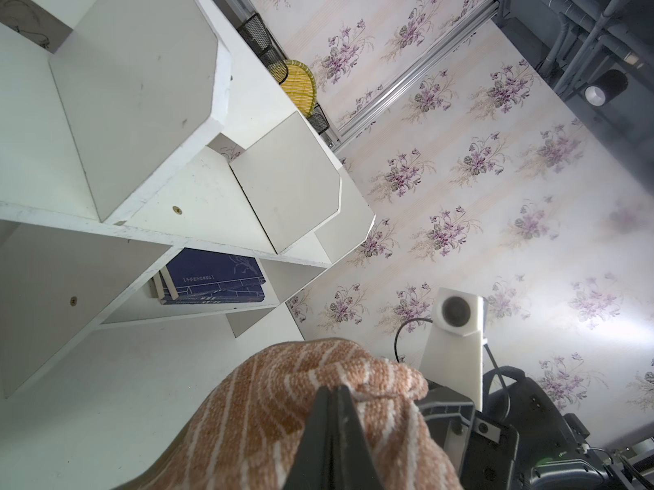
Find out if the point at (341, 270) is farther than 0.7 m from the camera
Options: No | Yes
Yes
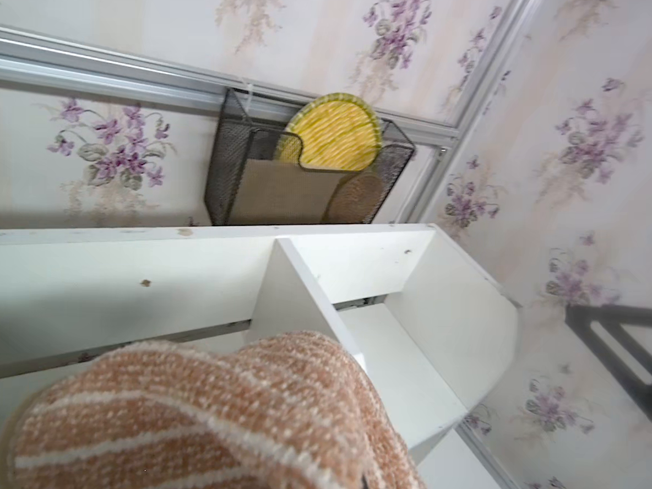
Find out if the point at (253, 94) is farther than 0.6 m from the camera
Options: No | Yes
No
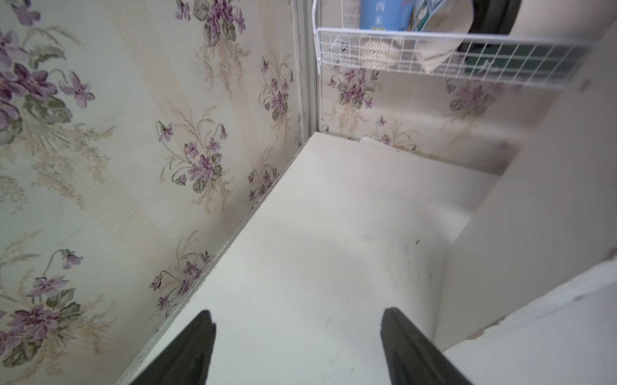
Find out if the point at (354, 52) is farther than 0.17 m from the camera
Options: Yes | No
Yes
